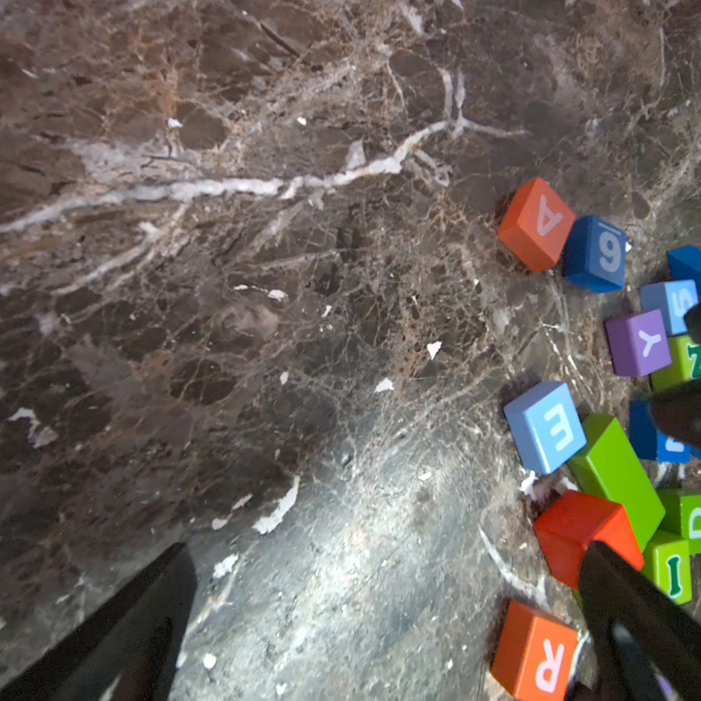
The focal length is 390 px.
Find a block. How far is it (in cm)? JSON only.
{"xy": [548, 434], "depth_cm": 17.6}
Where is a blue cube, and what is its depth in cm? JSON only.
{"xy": [595, 242], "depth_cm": 20.1}
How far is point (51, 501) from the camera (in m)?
0.114
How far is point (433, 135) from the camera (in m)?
0.182
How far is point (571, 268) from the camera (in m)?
0.205
